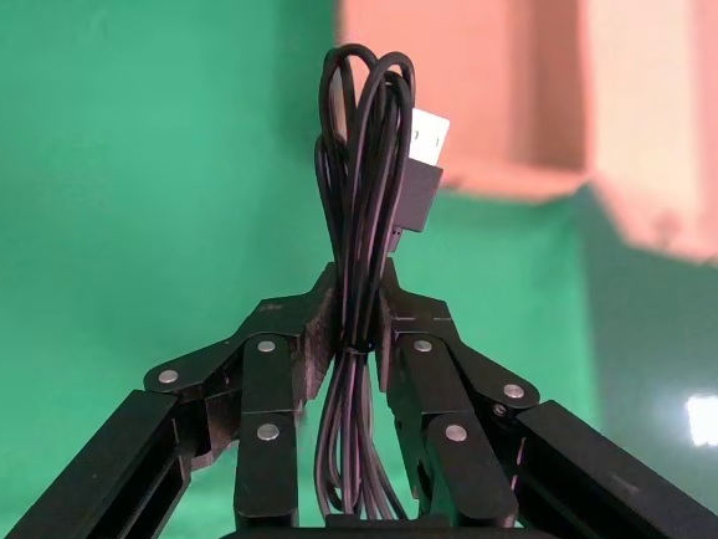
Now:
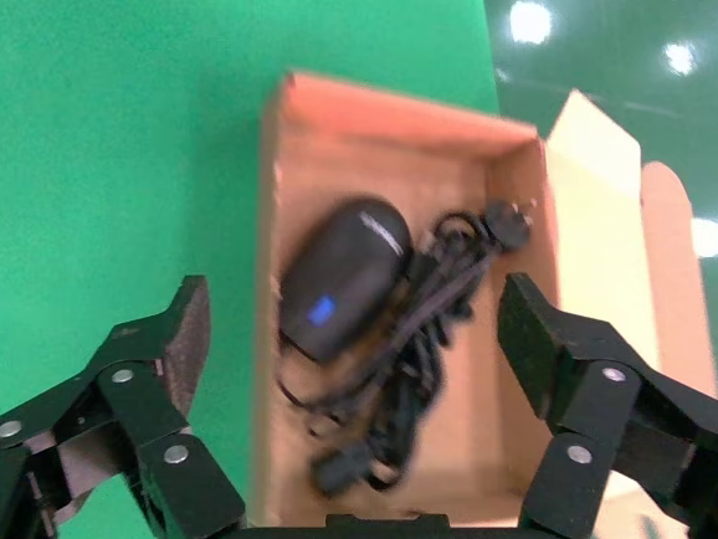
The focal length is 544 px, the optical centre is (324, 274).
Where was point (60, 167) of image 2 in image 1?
out of view
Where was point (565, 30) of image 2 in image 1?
out of view
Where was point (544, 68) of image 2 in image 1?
out of view
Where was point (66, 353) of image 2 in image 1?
[186, 54]
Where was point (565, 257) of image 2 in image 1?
out of view
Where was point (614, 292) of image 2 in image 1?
[643, 35]
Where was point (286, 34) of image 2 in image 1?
out of view
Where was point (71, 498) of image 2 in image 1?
on the gripper
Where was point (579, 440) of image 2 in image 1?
on the gripper
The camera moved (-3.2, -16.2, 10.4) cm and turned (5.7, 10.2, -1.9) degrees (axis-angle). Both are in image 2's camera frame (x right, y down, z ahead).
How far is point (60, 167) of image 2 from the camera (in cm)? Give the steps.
Same point in image 1: out of view, so can't triangulate
Estimated depth ≈ 28.8 cm
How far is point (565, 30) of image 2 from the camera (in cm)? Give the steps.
Same point in image 1: out of view, so can't triangulate
Estimated depth ≈ 49.0 cm
